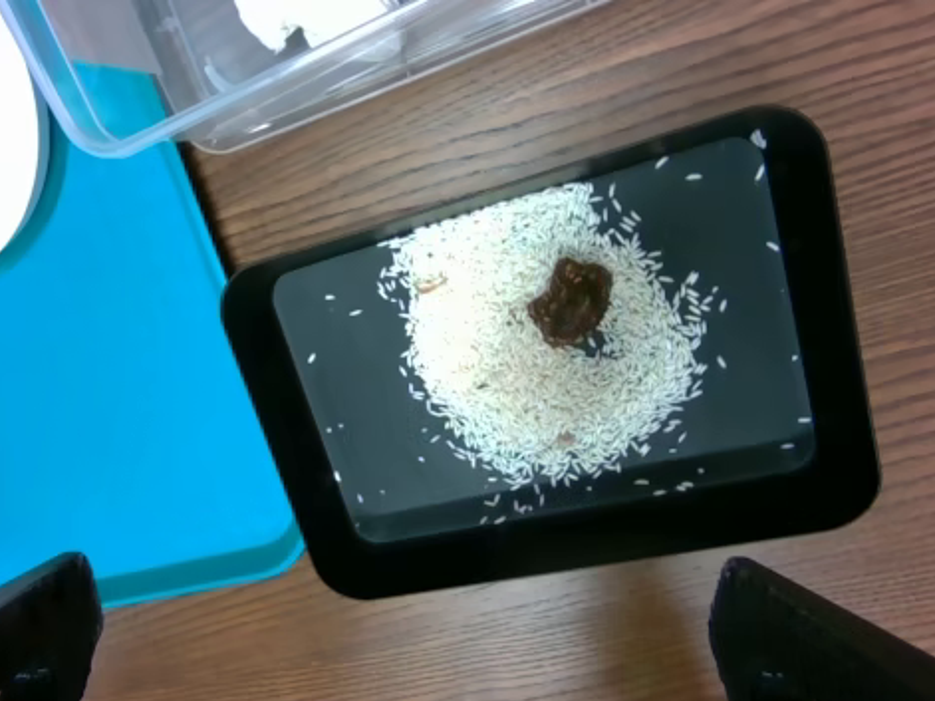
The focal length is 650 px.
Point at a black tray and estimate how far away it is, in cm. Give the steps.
Position in the image: (775, 453)
Edge pixels: (257, 407), (850, 308)
Size in pixels = √((850 − 257)² + (407 − 308)²) = 601 px
Actual size ≈ 27.7 cm
Distance = focal length × actual size ÷ size in pixels = 650 × 27.7 ÷ 601 = 30.0 cm
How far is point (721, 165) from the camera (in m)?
0.29
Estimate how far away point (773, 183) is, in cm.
28.4
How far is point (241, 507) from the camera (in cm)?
39.0
